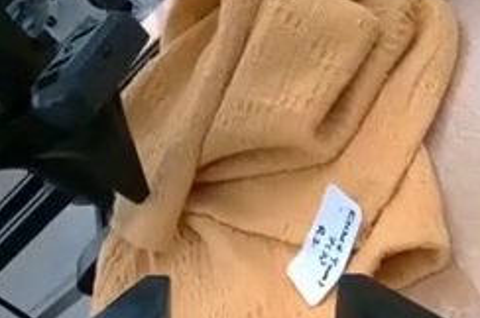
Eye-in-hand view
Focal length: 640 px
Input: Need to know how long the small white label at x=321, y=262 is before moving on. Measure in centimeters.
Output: Approx. 4.7 cm
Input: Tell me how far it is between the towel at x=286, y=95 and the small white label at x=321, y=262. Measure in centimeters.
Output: Approx. 8.7 cm
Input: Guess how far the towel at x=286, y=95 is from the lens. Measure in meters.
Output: Approx. 0.314 m
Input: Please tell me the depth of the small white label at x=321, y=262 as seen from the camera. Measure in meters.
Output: Approx. 0.277 m
